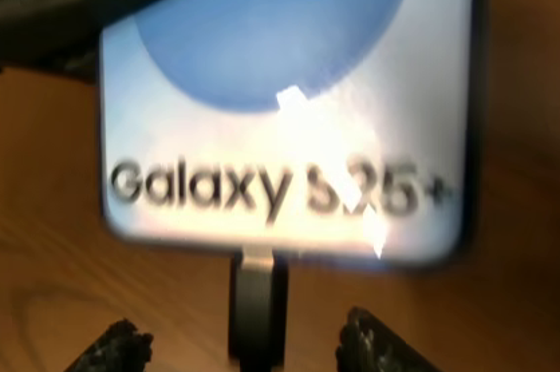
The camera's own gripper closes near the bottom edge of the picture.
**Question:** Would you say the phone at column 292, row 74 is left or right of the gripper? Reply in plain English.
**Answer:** With respect to the fingers, the phone at column 292, row 74 is located on the right.

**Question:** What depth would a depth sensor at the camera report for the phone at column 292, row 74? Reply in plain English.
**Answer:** The phone at column 292, row 74 has a depth from the camera of 3.1 inches.

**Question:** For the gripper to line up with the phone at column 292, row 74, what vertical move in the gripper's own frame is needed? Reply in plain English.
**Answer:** To bring the jaws onto the phone at column 292, row 74 vertically in the wrist view, the gripper should travel 2.3 inches up.

